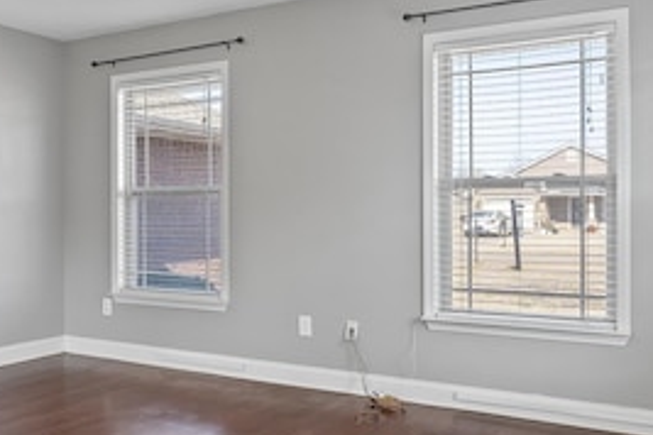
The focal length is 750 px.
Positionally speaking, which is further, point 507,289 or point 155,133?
point 155,133

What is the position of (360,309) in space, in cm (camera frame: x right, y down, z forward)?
(19, 57, 482)

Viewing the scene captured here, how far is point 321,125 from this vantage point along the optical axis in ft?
16.2

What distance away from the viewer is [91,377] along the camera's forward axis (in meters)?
5.06

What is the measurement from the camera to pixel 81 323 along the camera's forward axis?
5873 mm

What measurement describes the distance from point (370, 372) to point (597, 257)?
1469 mm

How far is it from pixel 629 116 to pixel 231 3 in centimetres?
251

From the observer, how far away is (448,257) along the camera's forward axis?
4.61 m

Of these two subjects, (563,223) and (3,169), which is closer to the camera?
(563,223)

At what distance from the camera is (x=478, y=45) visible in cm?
451

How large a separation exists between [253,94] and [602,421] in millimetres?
2863

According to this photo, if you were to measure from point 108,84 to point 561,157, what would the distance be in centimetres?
334

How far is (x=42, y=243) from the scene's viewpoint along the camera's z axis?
5718mm

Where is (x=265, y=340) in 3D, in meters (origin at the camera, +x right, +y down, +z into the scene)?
(-0.44, 0.84, 5.13)

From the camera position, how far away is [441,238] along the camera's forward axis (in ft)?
15.2

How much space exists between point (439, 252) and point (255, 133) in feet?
4.86

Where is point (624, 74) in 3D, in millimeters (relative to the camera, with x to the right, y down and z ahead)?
(1485, -735, 4157)

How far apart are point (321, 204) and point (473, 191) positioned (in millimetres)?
957

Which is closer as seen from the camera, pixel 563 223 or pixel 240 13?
pixel 563 223

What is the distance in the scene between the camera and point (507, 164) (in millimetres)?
4441

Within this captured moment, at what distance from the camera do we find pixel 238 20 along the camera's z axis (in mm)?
5208
